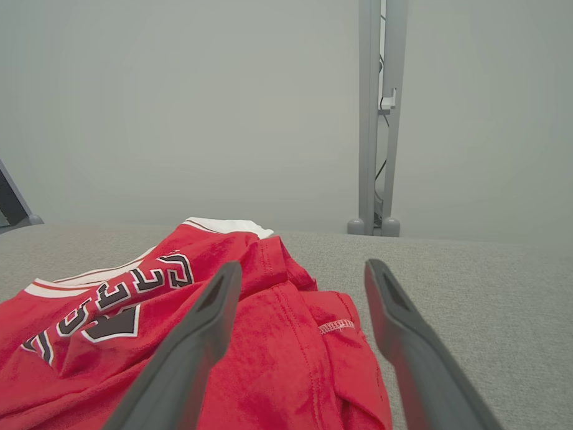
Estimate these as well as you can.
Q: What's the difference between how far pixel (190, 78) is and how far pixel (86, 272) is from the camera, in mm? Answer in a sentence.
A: Pixel (190, 78) is farther from the camera than pixel (86, 272) by 264mm.
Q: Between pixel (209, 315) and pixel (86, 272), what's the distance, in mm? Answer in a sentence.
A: The straight-line distance between pixel (209, 315) and pixel (86, 272) is 373mm.
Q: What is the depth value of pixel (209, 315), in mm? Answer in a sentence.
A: From where the picture was taken, pixel (209, 315) is about 78mm away.
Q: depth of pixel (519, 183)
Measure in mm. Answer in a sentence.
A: The image puts pixel (519, 183) at a depth of 567mm.
